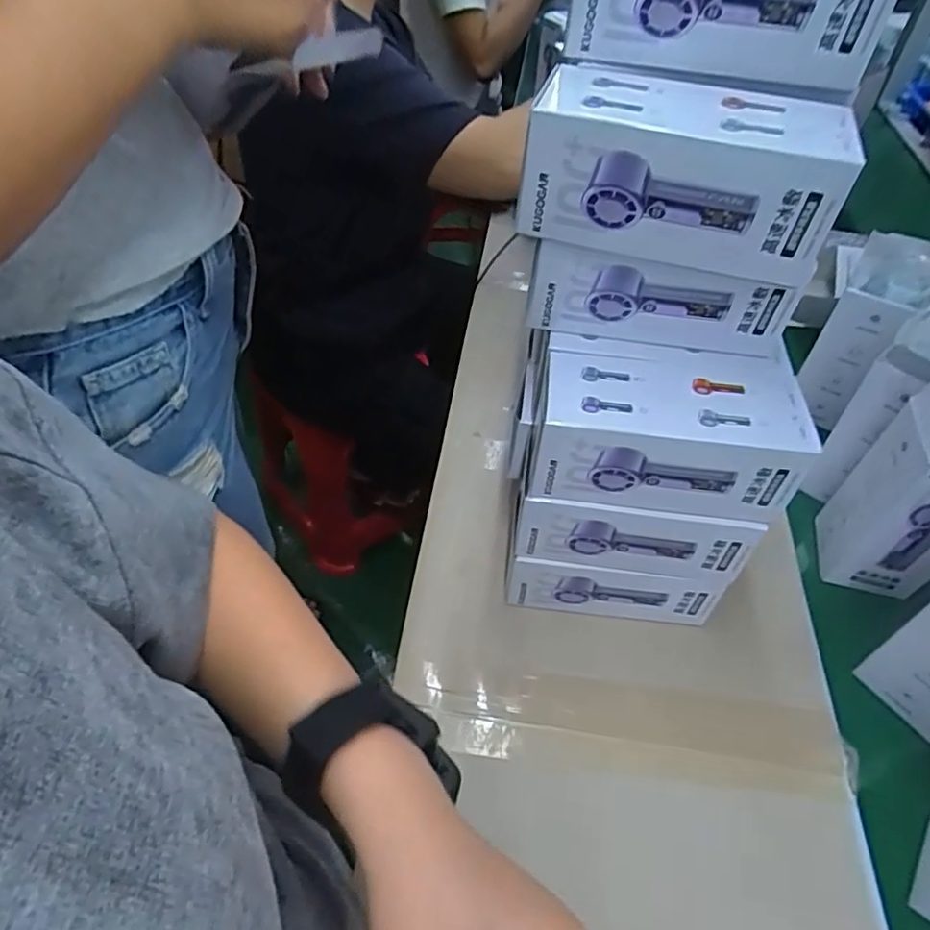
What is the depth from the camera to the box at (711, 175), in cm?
35.8
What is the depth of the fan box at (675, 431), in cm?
42.1
